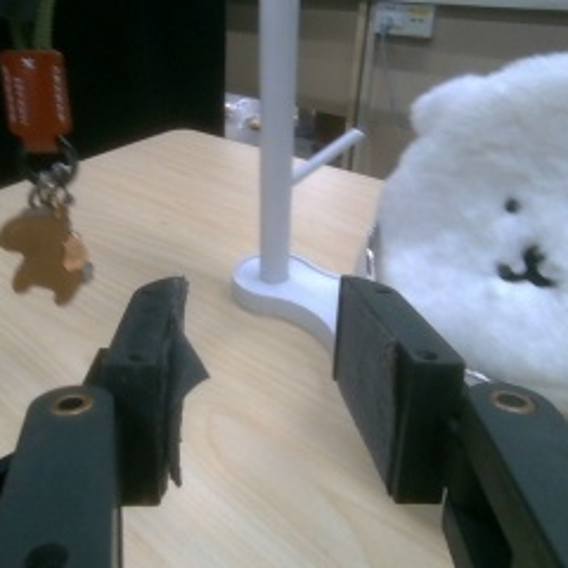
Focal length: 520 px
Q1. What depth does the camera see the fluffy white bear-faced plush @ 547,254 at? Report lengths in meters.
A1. about 0.184m

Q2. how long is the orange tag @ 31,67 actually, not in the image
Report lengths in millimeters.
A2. about 40mm

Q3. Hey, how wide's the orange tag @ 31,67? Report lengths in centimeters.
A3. about 2.4cm

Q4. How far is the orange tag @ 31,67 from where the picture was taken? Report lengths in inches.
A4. about 8.0in

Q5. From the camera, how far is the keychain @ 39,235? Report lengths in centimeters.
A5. about 22.7cm

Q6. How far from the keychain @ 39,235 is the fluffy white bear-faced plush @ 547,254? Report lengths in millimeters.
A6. about 202mm

